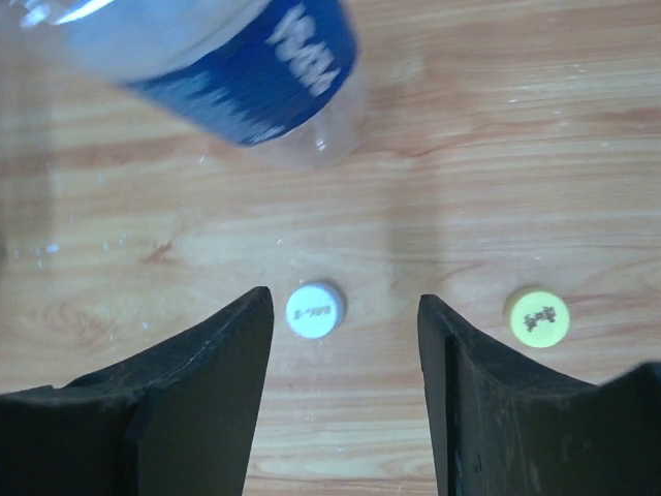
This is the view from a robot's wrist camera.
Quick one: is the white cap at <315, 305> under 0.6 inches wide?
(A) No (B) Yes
(A)
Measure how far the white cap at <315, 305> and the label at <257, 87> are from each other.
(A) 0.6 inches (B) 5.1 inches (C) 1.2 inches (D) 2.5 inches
(B)
